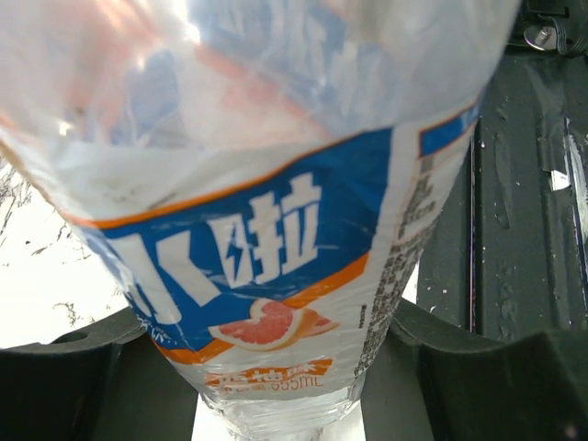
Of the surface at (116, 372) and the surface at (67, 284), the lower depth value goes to the surface at (116, 372).
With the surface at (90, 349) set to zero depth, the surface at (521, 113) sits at 21 centimetres.
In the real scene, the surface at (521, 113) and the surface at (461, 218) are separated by 10 centimetres, point to point.
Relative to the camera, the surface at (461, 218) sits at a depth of 24 centimetres.
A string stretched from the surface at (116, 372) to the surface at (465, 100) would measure 7 centimetres.
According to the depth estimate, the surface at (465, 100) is 5 centimetres from the camera.
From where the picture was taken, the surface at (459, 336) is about 7 centimetres away.
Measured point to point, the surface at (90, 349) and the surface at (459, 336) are 7 centimetres apart.
